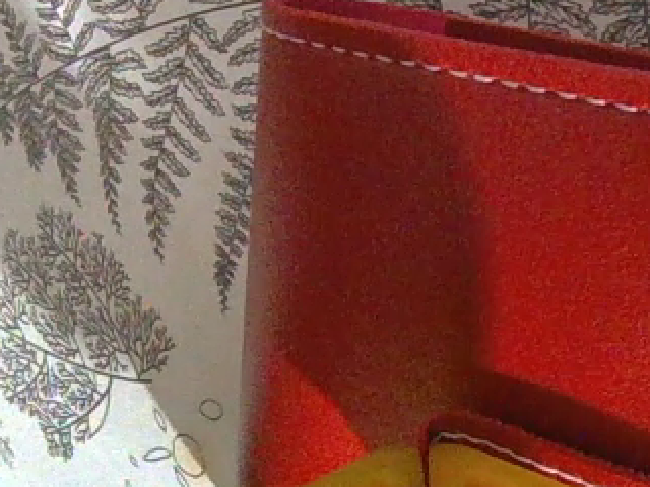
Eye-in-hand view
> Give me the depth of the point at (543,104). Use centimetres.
~8.5 cm.
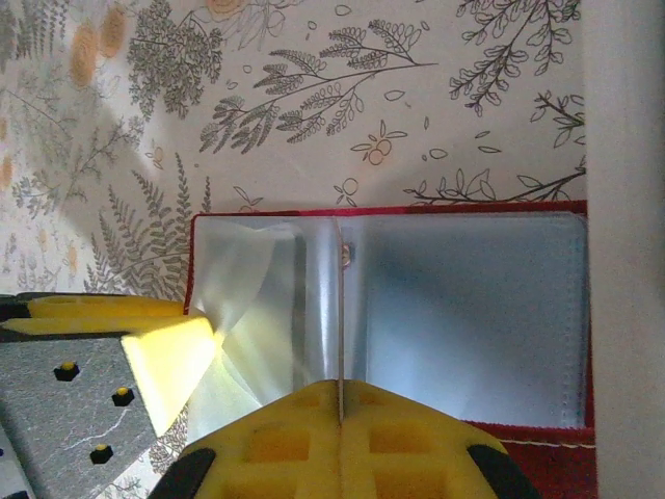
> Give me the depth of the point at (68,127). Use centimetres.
~27.3 cm.
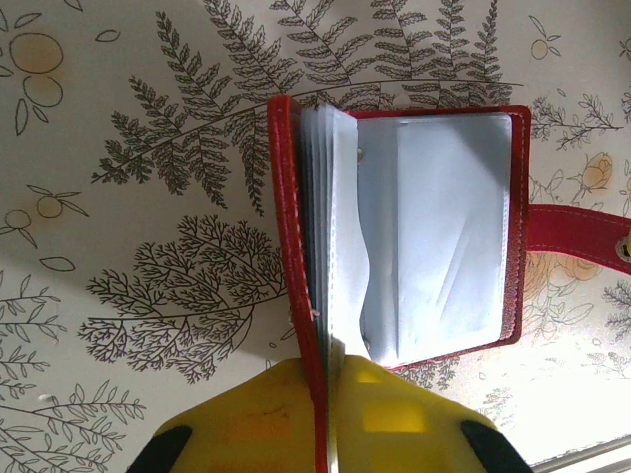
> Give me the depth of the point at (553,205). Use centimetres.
~16.7 cm.
